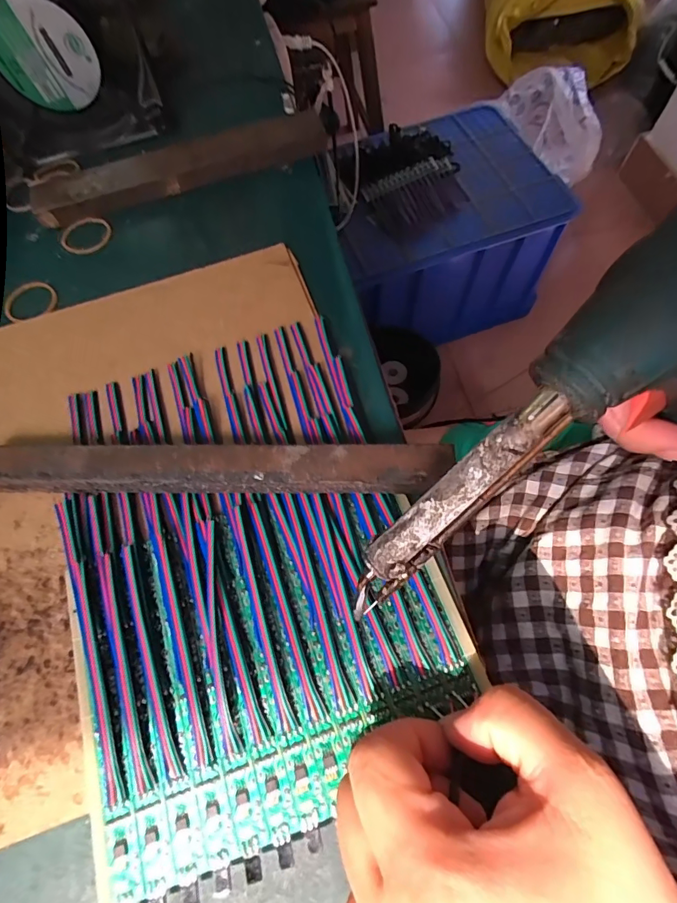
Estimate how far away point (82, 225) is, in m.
0.296
